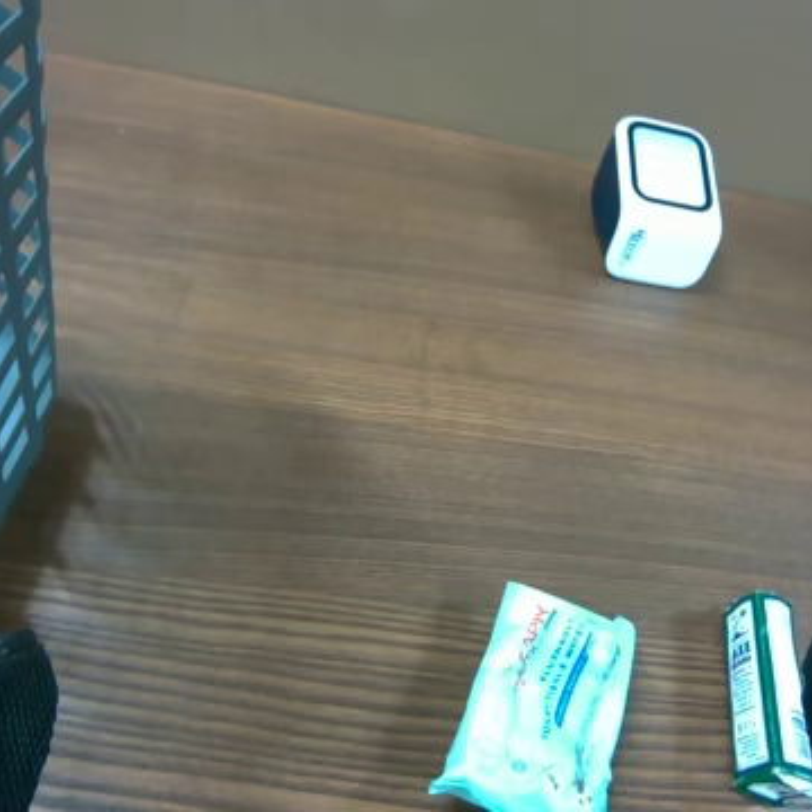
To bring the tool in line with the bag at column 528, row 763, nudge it right.
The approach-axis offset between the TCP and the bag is 14 cm.
